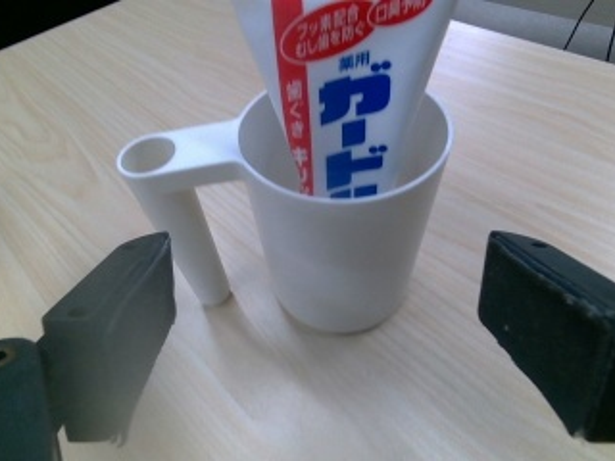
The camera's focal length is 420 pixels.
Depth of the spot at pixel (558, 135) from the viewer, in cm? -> 28.3
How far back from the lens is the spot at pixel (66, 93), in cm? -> 36.9
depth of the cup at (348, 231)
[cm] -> 13.5
